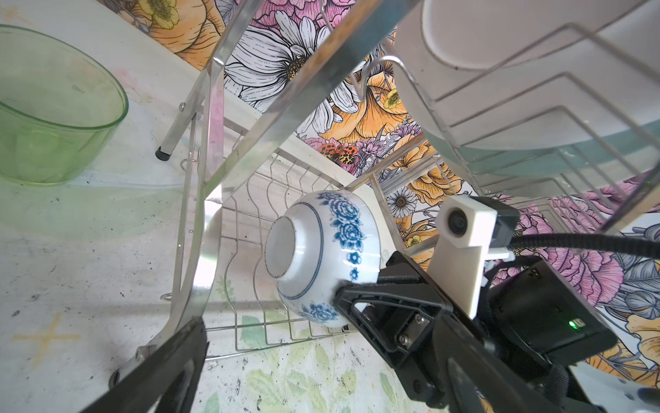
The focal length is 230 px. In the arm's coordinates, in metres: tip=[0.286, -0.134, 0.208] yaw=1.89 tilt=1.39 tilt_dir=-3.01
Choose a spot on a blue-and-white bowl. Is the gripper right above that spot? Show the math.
Blue-and-white bowl: pixel (318, 264)
Spot straight below the gripper: (138, 407)
Error right in the picture: about 0.033 m
Error up in the picture: about 0.062 m
Picture right, in the arm's axes = (cos(yaw), sin(yaw)) = (cos(1.89), sin(1.89)) = (-0.314, 0.949)
Picture up, in the arm's axes = (-sin(yaw), cos(yaw)) = (-0.949, -0.314)
Move = error right * picture right + error up * picture up = 0.033 * (-0.314, 0.949) + 0.062 * (-0.949, -0.314) = (-0.069, 0.012) m
Goal = tip + move = (0.286, -0.134) + (-0.069, 0.012) = (0.217, -0.122) m
Length of the move = sqrt((-0.069)^2 + 0.012^2) = 0.070 m
Lined up (within 0.02 m)? 0.070 >= 0.02, so no
